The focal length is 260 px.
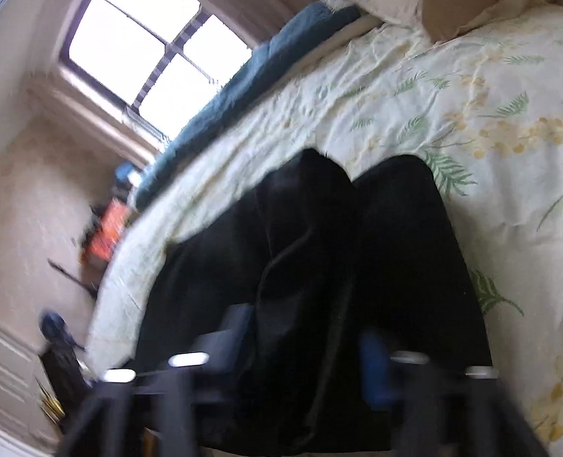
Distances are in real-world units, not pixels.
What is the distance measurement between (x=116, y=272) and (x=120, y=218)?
1122 mm

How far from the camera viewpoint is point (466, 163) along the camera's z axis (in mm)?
137

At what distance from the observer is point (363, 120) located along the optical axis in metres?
0.260

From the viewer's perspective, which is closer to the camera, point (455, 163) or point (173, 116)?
point (455, 163)

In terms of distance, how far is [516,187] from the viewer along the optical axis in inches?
3.94

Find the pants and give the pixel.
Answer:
(339,279)

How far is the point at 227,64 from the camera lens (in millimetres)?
1484

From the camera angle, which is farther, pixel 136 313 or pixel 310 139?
pixel 136 313

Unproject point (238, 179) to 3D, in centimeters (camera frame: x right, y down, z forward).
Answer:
(-7.2, -8.2, 42.0)

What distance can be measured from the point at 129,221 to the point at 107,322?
809mm

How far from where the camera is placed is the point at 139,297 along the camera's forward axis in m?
0.497

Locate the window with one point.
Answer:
(147, 46)

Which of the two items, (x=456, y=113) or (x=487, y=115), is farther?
(x=456, y=113)

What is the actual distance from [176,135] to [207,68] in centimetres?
95.7

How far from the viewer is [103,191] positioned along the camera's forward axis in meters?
2.105

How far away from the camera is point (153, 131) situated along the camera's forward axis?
6.508 feet

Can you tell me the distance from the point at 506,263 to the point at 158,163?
118.5cm

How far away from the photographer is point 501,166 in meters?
0.113

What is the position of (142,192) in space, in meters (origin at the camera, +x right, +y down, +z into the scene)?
(-0.690, -0.188, 1.133)
